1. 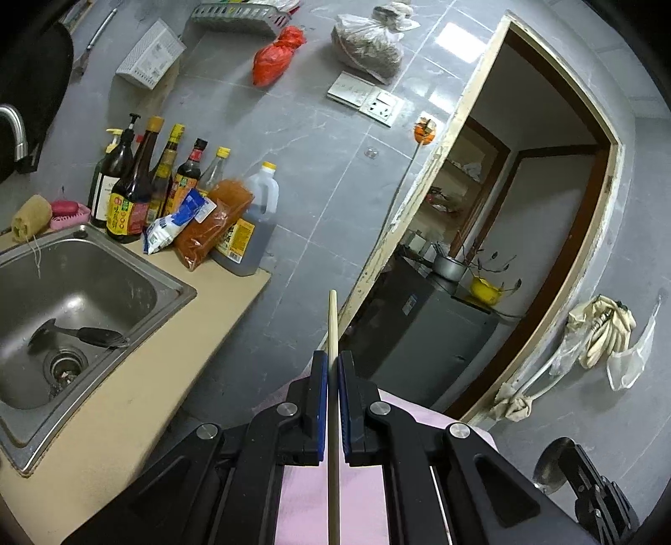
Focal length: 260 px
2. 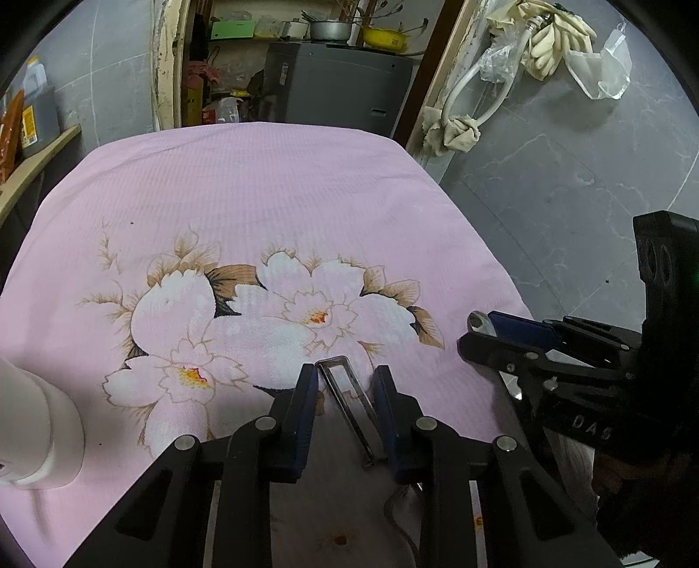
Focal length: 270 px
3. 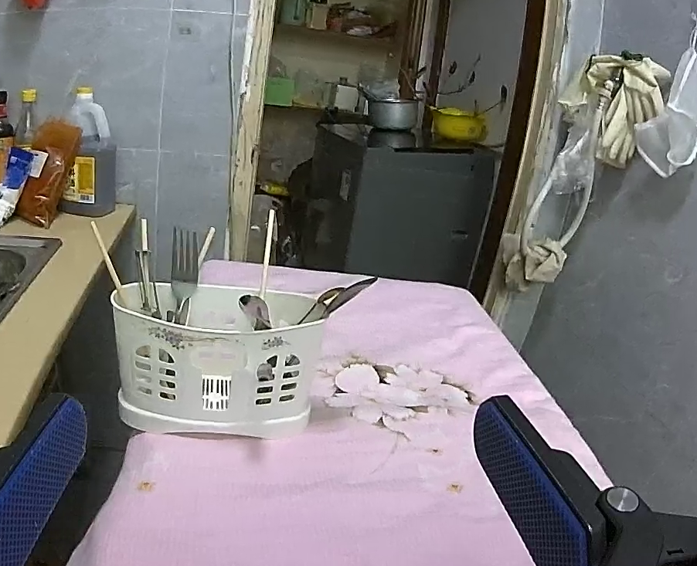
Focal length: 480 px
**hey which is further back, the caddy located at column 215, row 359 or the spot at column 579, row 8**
The spot at column 579, row 8

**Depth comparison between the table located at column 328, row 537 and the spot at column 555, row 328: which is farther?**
The spot at column 555, row 328

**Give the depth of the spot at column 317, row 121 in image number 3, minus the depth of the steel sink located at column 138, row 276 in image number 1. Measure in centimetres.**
171.9 cm

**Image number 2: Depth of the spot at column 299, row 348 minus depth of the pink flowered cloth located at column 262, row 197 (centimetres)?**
Roughly -5.9 cm

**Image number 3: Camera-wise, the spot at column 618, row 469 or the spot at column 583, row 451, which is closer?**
The spot at column 583, row 451

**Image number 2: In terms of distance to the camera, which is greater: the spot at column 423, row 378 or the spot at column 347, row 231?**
The spot at column 347, row 231

